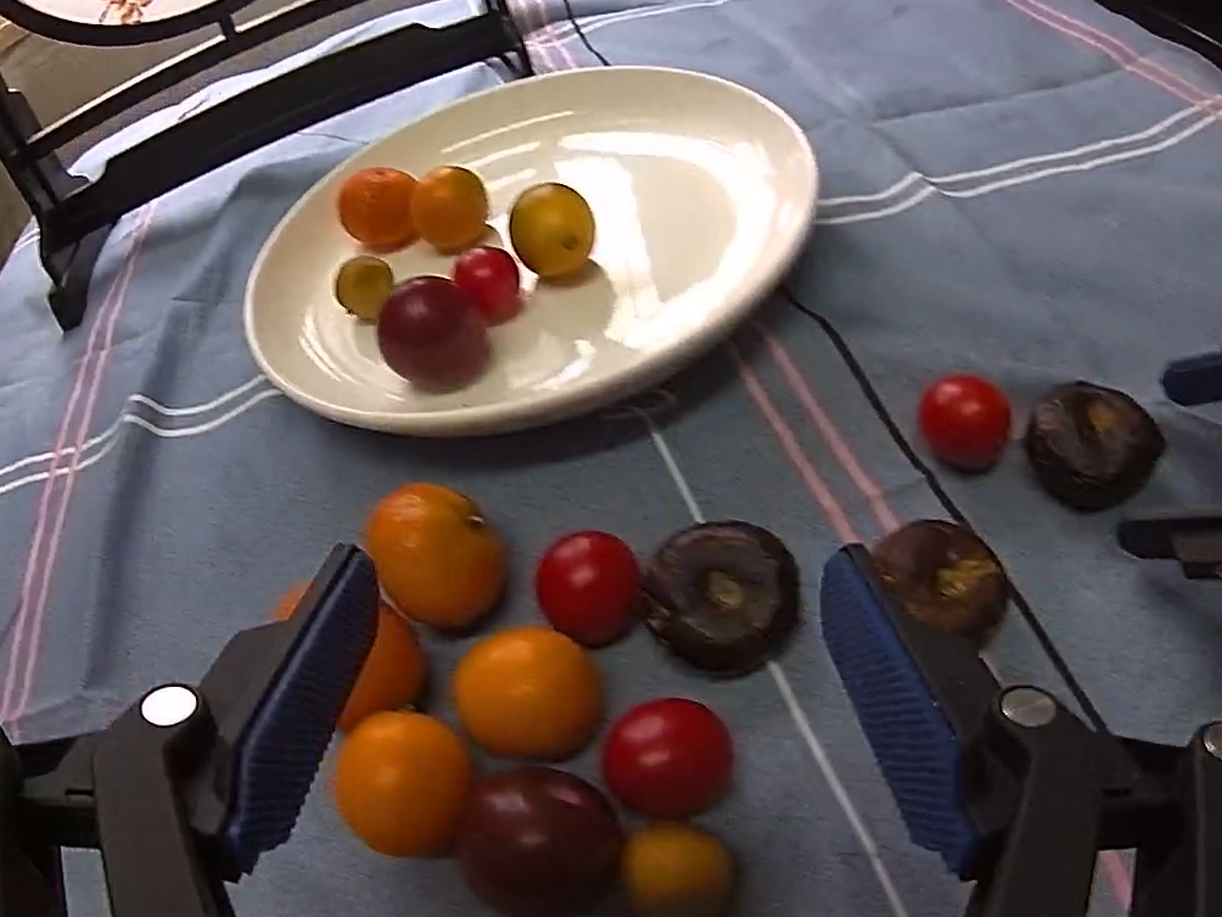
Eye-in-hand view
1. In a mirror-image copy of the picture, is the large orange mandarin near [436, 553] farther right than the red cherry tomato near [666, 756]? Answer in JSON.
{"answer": "yes"}
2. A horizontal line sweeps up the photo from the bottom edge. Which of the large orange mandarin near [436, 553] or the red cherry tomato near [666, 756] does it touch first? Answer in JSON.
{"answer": "the red cherry tomato"}
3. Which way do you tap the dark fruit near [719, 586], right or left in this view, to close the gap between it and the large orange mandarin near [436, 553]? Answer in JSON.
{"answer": "left"}
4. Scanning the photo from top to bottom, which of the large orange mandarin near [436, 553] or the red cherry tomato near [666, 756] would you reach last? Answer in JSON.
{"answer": "the red cherry tomato"}
